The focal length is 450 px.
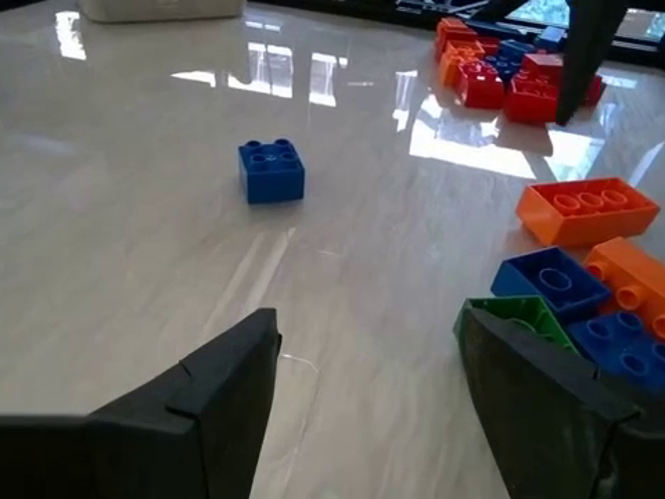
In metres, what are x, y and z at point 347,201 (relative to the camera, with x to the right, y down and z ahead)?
(0.008, -0.027, 0.257)

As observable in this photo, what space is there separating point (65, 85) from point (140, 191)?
173 mm

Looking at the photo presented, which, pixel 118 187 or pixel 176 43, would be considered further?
pixel 176 43

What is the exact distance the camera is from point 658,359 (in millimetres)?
162

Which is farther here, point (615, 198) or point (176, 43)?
point (176, 43)

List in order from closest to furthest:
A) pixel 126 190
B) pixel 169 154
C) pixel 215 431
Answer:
pixel 215 431 → pixel 126 190 → pixel 169 154

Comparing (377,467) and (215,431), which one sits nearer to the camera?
(215,431)

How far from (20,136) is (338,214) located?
8.26 inches

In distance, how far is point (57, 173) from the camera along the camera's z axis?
0.816 ft

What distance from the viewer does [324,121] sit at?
0.34m

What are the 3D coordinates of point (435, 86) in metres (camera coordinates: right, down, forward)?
(0.094, -0.149, 0.415)

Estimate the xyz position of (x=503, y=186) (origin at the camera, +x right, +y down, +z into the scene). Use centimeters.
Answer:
(10.9, -4.0, 29.0)

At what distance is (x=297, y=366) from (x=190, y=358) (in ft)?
0.31

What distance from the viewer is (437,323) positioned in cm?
19.4

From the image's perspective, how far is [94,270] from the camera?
0.19 metres

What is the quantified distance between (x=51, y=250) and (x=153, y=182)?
0.07 m

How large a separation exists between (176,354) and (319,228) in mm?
100

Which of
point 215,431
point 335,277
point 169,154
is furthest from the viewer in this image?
point 169,154

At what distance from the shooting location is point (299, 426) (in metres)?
0.15

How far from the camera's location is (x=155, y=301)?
0.607 feet

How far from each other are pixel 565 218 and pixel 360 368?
135 millimetres

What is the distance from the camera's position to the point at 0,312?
172 millimetres

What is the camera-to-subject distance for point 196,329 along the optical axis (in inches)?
6.96
